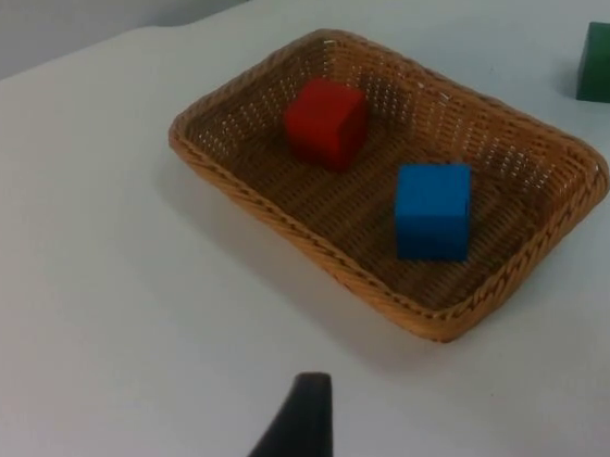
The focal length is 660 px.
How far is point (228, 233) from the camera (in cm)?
53.4
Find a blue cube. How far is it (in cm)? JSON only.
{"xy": [433, 194], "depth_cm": 46.0}
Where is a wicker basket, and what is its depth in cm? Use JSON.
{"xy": [539, 179], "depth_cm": 50.5}
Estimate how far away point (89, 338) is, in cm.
48.0
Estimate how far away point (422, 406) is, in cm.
42.7
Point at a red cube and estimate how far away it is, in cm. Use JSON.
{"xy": [326, 119], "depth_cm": 52.2}
